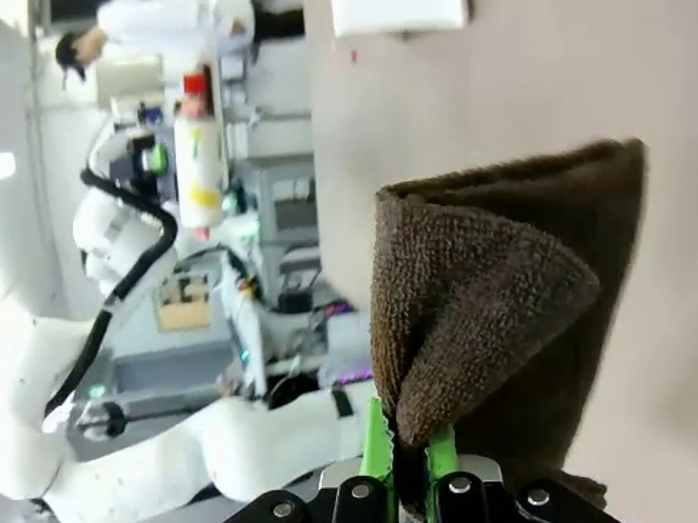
The range from the camera to the surface at 667,147 is ten inches.
The range from the camera to the surface at 322,55 is twenty-nine inches.
The range from the camera to the surface at 581,233 is five inches.
The range from the camera to the surface at 10,17 is one hundred forty-four inches.
The range from the camera to the surface at 32,87 is one hundred sixty inches.
The range from the camera to the surface at 418,172 is twenty-one inches.
Measured from the camera, the surface at 554,500 is four inches away.
